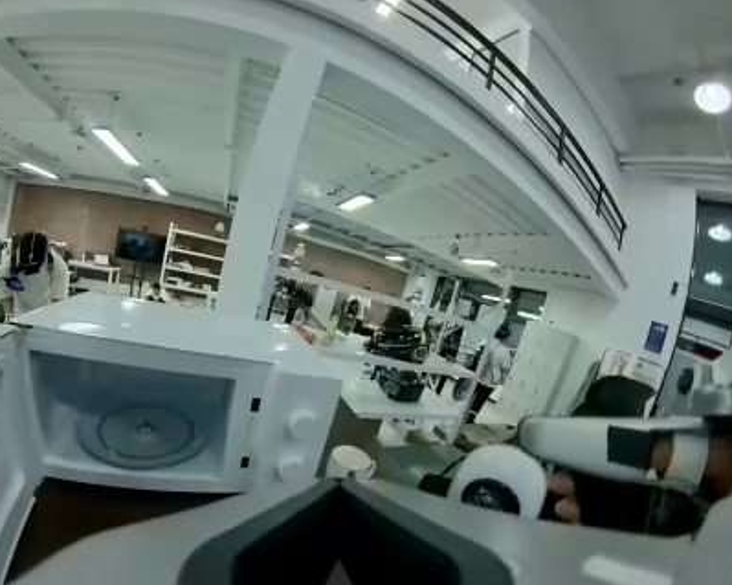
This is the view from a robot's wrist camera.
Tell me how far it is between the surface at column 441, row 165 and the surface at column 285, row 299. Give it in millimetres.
1903 millimetres
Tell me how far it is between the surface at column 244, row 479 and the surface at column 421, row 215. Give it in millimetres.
4093 millimetres
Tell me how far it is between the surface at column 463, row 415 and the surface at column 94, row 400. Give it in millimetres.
2512 millimetres
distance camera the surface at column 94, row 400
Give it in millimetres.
338 millimetres
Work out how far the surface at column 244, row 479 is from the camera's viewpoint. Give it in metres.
0.317 metres
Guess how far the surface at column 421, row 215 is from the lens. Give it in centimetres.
404.7 centimetres
